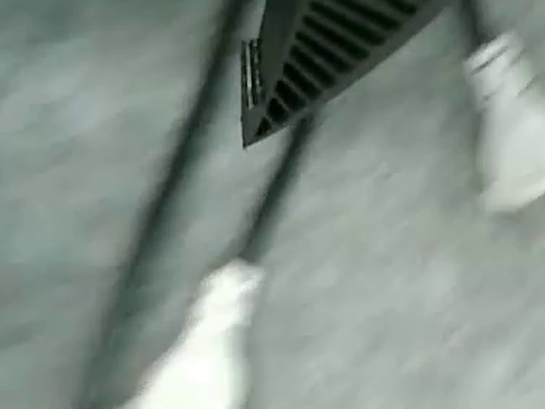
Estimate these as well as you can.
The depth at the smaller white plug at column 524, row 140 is 17.5 centimeters.
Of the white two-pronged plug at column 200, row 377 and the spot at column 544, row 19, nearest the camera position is the white two-pronged plug at column 200, row 377.
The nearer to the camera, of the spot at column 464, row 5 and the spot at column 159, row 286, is the spot at column 159, row 286.
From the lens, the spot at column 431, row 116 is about 16.9 centimeters away.
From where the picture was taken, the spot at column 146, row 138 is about 14.2 centimeters away.
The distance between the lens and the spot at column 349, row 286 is 16.3 centimeters.
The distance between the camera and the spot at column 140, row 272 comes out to 14.3 centimeters.
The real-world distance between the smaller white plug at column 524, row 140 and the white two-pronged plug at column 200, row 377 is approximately 10.1 centimeters.
